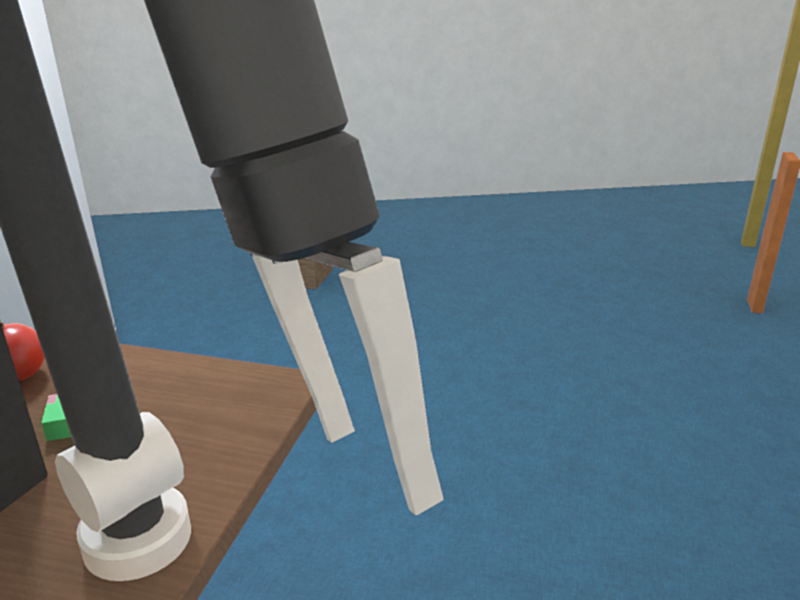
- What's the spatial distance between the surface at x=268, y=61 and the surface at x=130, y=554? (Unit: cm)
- 54 cm
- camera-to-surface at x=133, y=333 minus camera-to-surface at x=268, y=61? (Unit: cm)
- 223 cm
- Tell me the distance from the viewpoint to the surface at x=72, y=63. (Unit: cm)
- 326 cm
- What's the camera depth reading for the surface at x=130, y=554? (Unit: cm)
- 65 cm
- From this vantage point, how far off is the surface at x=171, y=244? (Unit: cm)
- 324 cm
